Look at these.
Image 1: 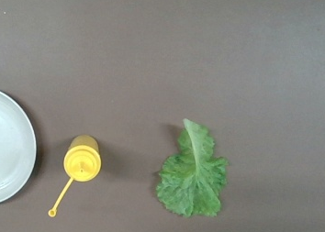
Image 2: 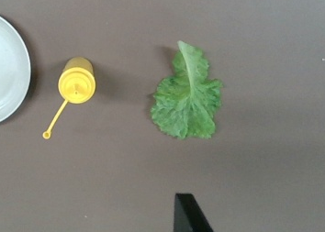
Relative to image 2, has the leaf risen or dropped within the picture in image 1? dropped
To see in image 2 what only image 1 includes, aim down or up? up
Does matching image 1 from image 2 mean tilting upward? yes
